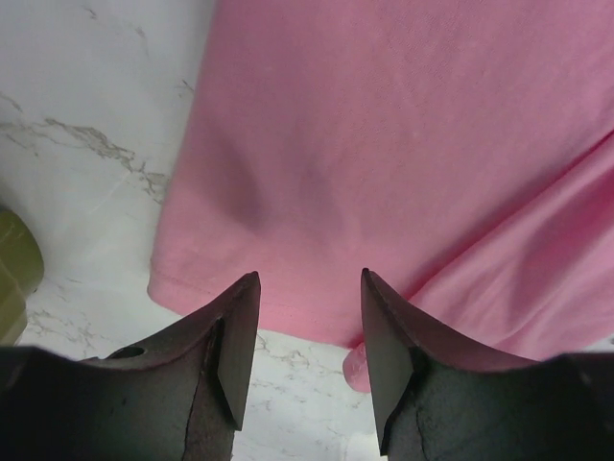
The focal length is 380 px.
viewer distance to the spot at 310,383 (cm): 26.2
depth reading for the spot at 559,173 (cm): 14.4
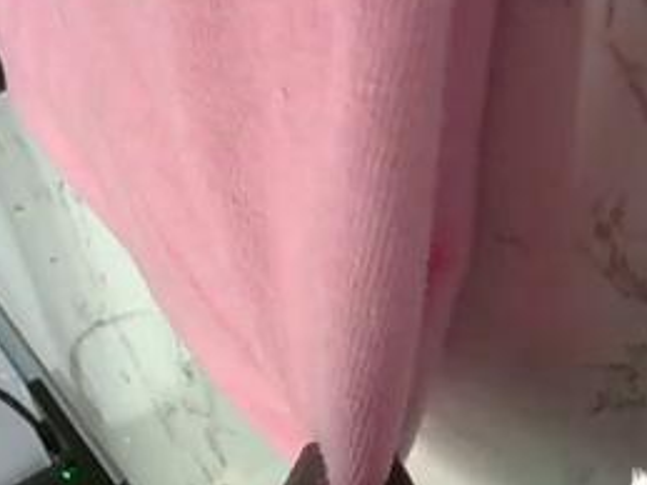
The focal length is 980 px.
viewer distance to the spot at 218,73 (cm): 14.0
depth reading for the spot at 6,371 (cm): 84.1
